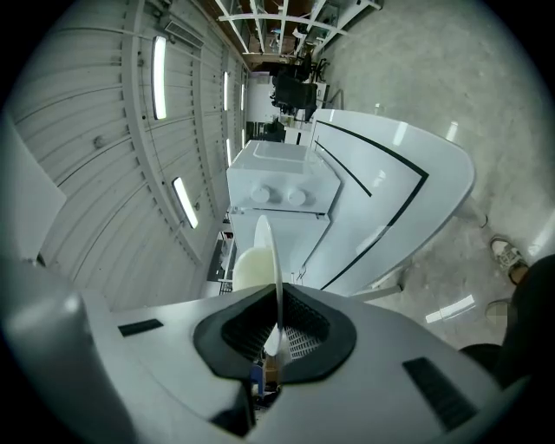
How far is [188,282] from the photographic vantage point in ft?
8.720

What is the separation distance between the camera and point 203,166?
124.61 inches

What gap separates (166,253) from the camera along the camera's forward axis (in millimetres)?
1950

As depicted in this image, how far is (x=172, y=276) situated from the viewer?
207.6 centimetres

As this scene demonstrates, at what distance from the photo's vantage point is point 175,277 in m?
2.177

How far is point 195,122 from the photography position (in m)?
2.363

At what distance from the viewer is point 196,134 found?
100.63 inches

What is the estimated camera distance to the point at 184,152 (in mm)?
2260
